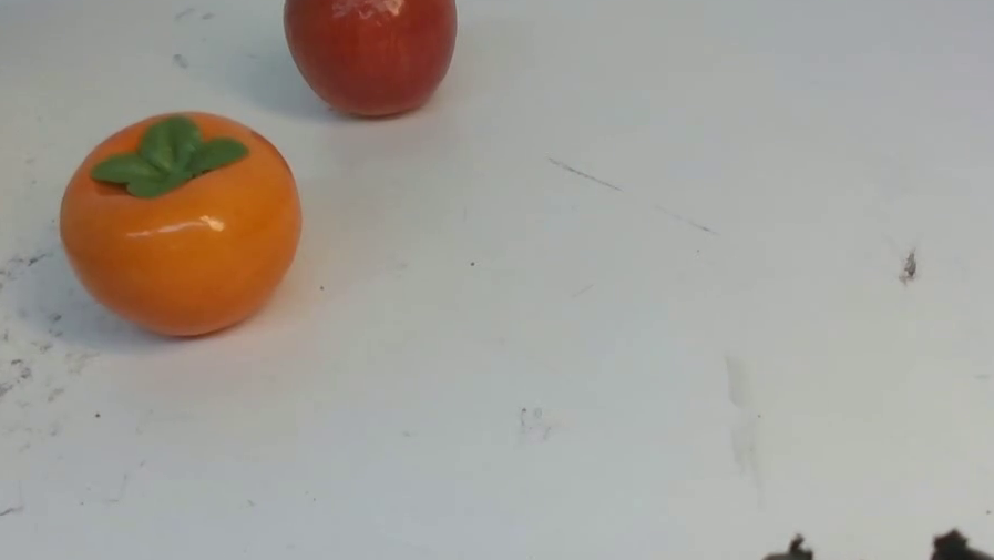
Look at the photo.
1. Estimate the persimmon located at (182, 213)'s real width, not how big it looks in the image.
[1] 82 mm
[2] 46 mm
[3] 15 mm
[4] 26 mm
1
2. How far does the persimmon located at (182, 213) lie from the point of view of this shot?
[1] 708 mm
[2] 333 mm
2
